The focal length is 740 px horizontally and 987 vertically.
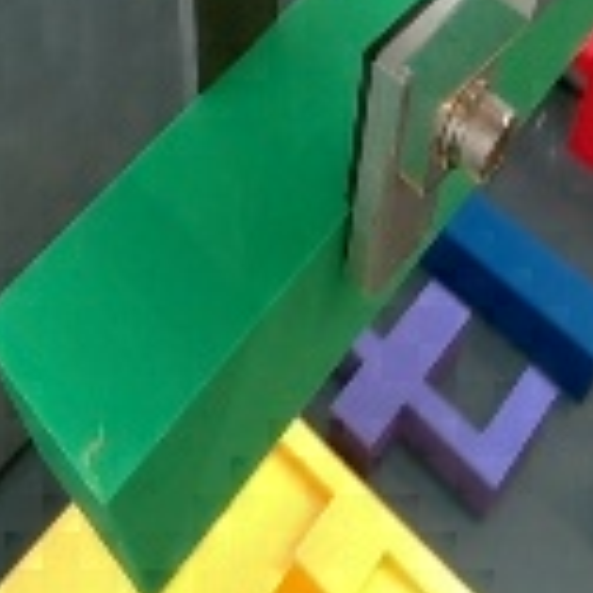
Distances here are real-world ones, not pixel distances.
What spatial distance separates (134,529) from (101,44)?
14.94 inches

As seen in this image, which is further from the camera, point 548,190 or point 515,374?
point 548,190

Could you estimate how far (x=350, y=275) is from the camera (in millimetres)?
165

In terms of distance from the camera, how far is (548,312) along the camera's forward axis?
1.524ft

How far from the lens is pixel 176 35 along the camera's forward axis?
0.502m

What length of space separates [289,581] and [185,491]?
0.802 ft

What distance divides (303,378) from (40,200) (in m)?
0.324

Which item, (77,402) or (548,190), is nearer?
(77,402)

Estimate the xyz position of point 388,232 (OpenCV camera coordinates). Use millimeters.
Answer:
(17, -9, 142)

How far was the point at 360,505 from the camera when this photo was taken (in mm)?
380

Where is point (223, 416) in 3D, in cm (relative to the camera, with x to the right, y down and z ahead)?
(-1.5, 1.8, 14.5)

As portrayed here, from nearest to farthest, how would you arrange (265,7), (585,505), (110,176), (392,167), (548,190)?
(392,167) → (265,7) → (585,505) → (110,176) → (548,190)

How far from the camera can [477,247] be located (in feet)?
1.601

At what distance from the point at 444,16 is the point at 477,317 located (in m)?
0.396

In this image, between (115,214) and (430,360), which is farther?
(430,360)

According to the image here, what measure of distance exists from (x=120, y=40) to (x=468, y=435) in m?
0.287

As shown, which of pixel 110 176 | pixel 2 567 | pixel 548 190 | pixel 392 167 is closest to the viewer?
pixel 392 167

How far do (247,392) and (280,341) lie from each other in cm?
1.0

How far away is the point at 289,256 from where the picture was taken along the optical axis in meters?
0.147

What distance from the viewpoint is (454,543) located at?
16.91 inches

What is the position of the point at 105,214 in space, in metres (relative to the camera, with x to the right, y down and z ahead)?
(-0.039, -0.013, 0.148)

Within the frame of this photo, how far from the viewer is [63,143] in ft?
1.491

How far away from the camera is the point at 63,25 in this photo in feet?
1.488
